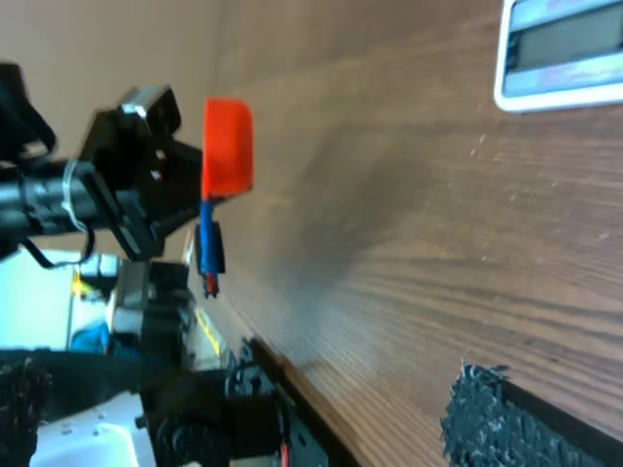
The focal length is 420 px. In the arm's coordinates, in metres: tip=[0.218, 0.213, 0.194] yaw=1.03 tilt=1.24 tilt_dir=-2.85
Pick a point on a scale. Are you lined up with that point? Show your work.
Scale: at (583, 47)
Spot straight below the gripper: right of the image
Offset right in the image ≈ -0.001 m
Offset up in the image ≈ 0.156 m
Image right, in the arm's axes = (cos(yaw), sin(yaw)) = (cos(1.03), sin(1.03)) = (0.515, 0.857)
Image up, in the arm's axes = (-sin(yaw), cos(yaw)) = (-0.857, 0.515)
Move = offset right · image right + offset up · image up = -0.001 · (0.515, 0.857) + 0.156 · (-0.857, 0.515) = (-0.134, 0.079) m
New position = tip + move = (0.218, 0.213) + (-0.134, 0.079) = (0.084, 0.292) m
Length of the move = √((-0.134)² + 0.079²) = 0.156 m
Lined up (within 0.02 m)? 0.156 ≥ 0.02, so no
